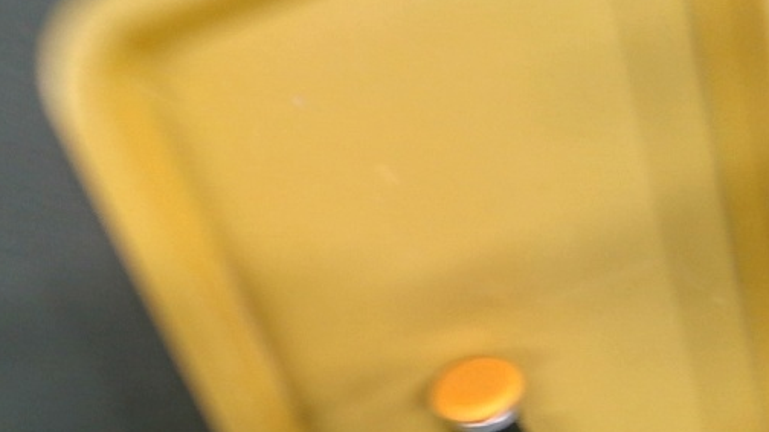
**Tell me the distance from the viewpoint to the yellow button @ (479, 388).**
The distance between the camera and the yellow button @ (479, 388) comes out to 25 cm.

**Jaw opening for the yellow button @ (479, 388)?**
From the image, the width of the yellow button @ (479, 388) is estimated at 4 cm.

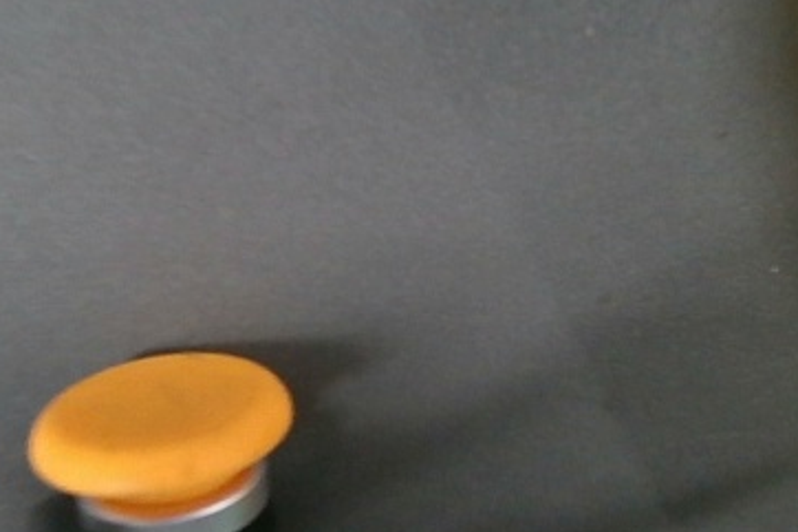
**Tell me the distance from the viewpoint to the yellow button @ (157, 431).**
The distance between the camera and the yellow button @ (157, 431) comes out to 12 cm.

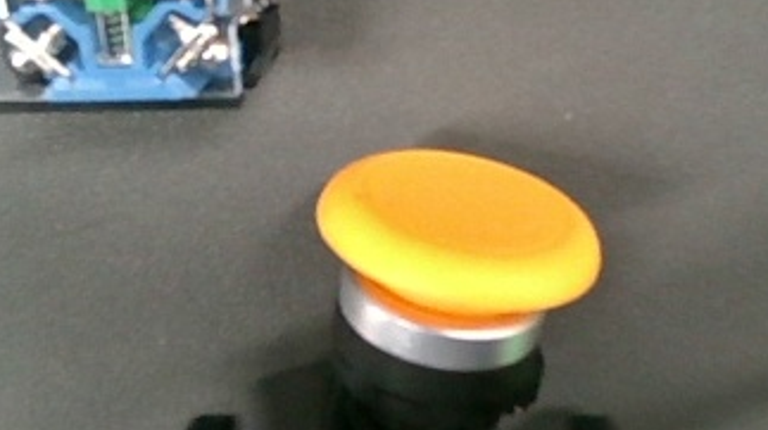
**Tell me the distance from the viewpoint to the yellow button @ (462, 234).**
The distance between the camera and the yellow button @ (462, 234) comes out to 12 cm.

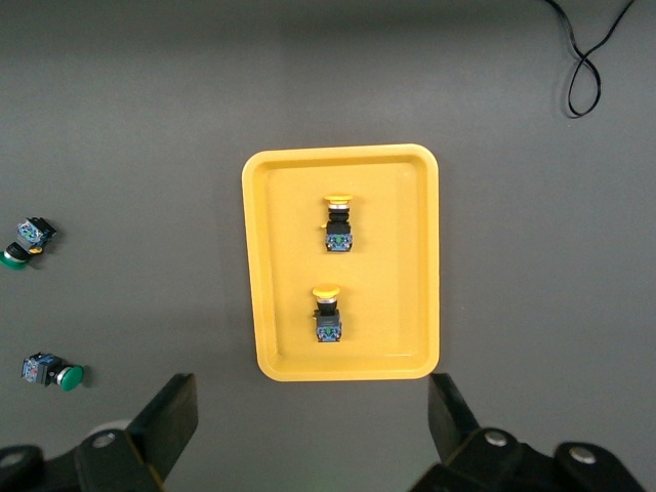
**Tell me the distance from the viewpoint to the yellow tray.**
The distance between the camera and the yellow tray comes out to 58 cm.

